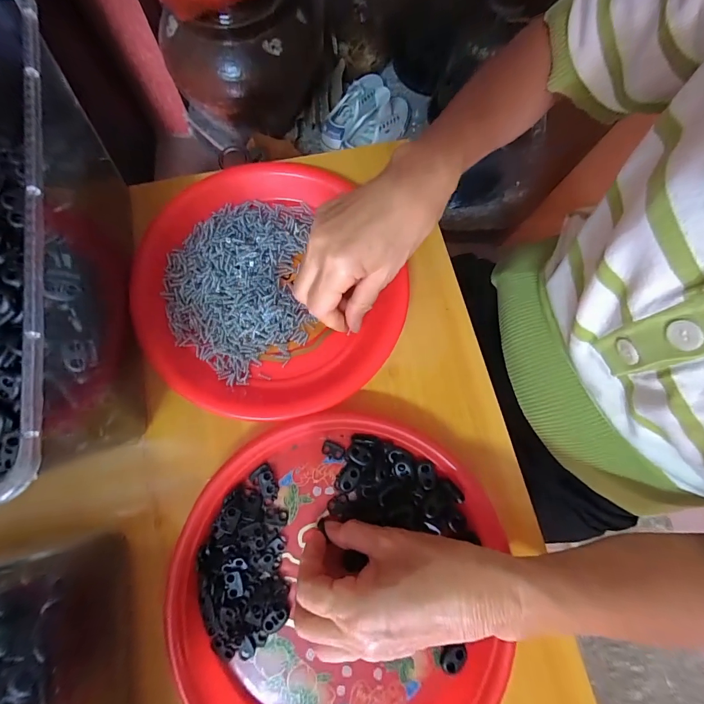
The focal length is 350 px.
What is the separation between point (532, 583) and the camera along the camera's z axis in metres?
0.205

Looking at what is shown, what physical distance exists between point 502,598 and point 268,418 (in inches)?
7.25

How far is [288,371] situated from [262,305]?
0.061 meters

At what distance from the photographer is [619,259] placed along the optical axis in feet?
0.740

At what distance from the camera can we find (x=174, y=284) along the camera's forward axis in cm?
30.0

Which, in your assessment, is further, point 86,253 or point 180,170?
point 180,170

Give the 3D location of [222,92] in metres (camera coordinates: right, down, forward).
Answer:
(-0.245, -0.489, 0.631)

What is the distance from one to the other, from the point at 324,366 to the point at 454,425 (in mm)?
121

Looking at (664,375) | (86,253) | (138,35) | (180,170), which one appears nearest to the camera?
(664,375)

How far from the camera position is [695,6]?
0.190 m

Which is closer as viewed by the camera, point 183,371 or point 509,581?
point 509,581

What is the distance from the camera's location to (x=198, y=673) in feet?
0.794

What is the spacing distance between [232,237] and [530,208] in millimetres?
738

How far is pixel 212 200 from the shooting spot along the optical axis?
318 millimetres

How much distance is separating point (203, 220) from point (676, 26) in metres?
0.346

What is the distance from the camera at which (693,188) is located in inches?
7.24

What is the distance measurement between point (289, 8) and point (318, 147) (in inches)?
11.97

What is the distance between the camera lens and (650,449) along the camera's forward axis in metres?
0.277

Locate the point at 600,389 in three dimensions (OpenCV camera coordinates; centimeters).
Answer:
(19.3, 2.9, 28.7)

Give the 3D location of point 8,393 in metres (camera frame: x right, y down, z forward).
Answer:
(-0.217, 0.026, 0.210)

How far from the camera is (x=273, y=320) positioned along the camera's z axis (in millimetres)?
298

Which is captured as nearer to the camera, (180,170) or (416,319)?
(416,319)

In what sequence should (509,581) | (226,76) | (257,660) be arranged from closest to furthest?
(509,581), (257,660), (226,76)
